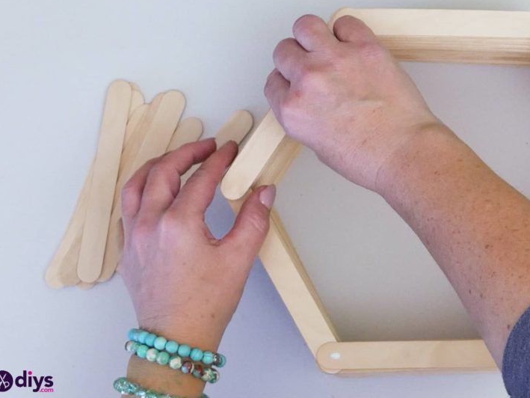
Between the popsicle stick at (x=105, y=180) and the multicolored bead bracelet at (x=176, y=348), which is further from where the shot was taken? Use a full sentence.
Ranking the multicolored bead bracelet at (x=176, y=348) and the popsicle stick at (x=105, y=180) by depth, the farther comes out as the popsicle stick.
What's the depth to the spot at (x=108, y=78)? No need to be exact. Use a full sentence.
The estimated depth of the spot at (x=108, y=78) from the camera is 75cm.
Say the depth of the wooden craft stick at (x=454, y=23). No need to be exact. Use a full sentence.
The distance between the lens and the wooden craft stick at (x=454, y=23) is 65cm.
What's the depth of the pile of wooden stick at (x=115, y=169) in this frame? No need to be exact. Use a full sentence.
In this image, the depth of the pile of wooden stick at (x=115, y=169) is roughly 72cm.
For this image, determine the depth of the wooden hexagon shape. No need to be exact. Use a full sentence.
The z-distance from the camera to the wooden hexagon shape is 68cm.
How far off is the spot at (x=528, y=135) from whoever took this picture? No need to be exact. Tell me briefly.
The depth of the spot at (x=528, y=135) is 71cm.
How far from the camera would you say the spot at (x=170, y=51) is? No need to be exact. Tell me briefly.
The spot at (x=170, y=51) sits 75cm from the camera.
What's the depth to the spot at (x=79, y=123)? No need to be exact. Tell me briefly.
The depth of the spot at (x=79, y=123) is 74cm.
